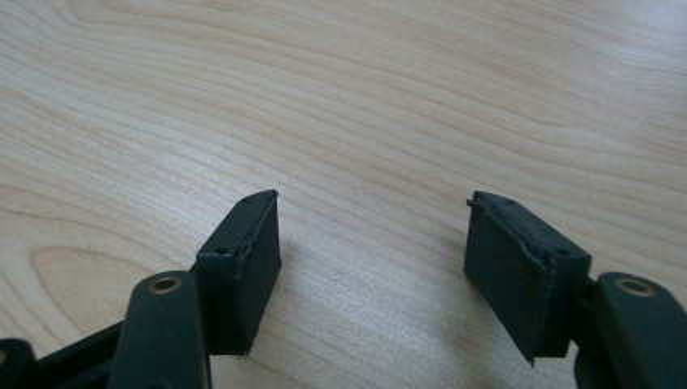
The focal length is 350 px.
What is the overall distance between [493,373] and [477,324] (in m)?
0.01

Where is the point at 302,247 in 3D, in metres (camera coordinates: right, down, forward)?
(-0.013, 0.017, 0.111)

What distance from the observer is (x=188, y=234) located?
112 millimetres

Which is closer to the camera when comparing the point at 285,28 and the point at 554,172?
the point at 554,172

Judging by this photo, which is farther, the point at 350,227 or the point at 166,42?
the point at 166,42

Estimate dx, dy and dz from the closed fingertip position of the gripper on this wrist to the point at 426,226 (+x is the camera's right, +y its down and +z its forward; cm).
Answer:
(1.8, 0.4, 0.2)

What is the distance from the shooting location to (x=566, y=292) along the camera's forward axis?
6.4 centimetres

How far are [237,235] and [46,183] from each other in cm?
9.7

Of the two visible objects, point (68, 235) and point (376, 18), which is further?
point (376, 18)

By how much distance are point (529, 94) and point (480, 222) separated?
0.09 meters

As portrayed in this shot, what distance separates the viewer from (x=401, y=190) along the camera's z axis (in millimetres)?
121

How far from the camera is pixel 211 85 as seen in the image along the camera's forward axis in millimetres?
147

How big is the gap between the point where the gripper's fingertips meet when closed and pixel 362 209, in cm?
0.6

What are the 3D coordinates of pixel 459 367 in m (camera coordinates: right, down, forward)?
(0.031, 0.046, 0.093)

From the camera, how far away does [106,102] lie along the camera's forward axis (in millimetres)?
141

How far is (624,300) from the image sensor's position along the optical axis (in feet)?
0.19

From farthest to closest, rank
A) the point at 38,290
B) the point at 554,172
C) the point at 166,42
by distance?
the point at 166,42
the point at 554,172
the point at 38,290

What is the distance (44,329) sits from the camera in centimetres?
9.7

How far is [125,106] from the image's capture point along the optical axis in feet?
0.46

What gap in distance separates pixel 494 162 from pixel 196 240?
4.15 inches

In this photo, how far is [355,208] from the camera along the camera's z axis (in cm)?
11.8

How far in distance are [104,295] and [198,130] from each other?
64mm

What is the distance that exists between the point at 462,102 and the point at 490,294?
8.4cm

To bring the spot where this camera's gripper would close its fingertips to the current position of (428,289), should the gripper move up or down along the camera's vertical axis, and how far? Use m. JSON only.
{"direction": "down", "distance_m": 0.022}

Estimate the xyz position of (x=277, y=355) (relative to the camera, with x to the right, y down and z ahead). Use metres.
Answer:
(-0.018, 0.044, 0.095)

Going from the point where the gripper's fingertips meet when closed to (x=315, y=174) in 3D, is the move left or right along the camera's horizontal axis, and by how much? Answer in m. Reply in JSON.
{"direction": "left", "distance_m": 0.019}

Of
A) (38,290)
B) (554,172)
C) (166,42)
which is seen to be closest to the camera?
(38,290)
